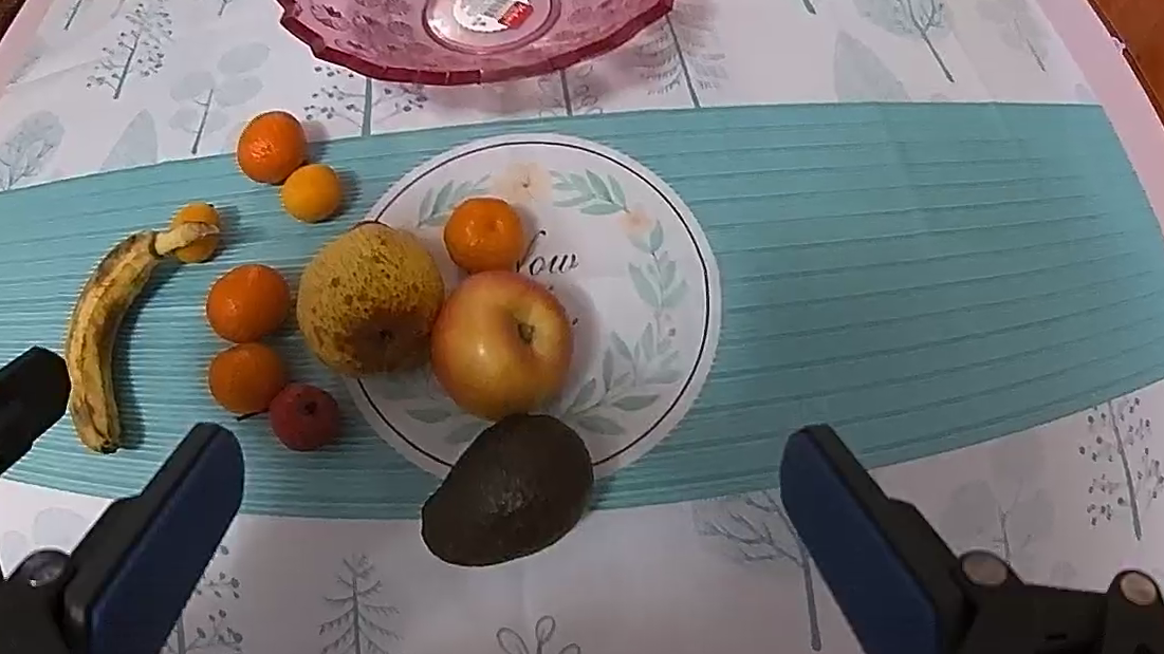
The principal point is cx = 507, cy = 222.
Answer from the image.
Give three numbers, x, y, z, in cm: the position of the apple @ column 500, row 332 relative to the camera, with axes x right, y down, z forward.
(-0.5, 3.7, 26.3)
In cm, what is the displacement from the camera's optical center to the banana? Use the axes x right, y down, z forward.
(-22.4, 1.7, 32.6)
